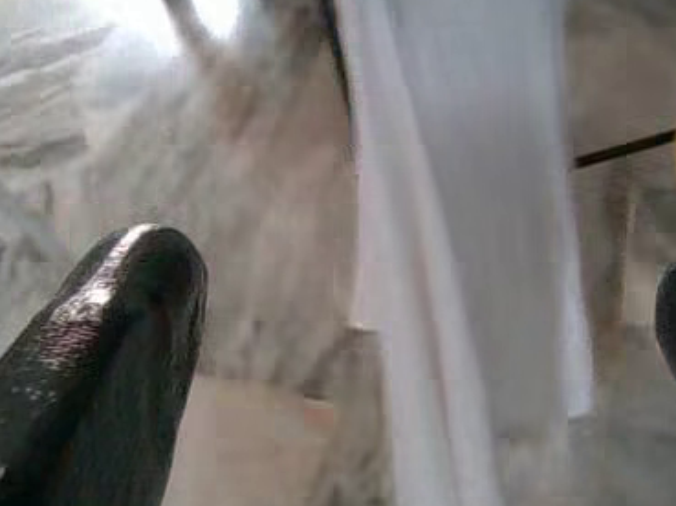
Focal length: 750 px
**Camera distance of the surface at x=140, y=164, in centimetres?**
About 126.4 cm.

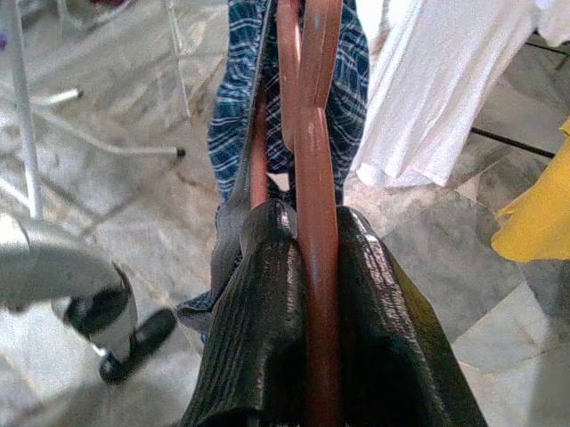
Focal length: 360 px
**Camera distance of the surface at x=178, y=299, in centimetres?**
About 84.8 cm.

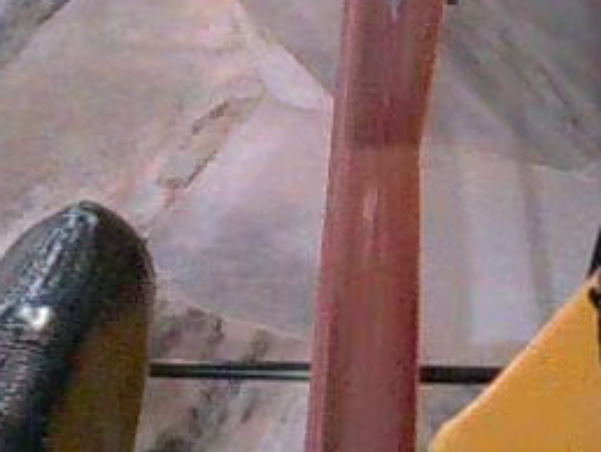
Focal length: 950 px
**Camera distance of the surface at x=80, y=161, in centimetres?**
About 98.7 cm.

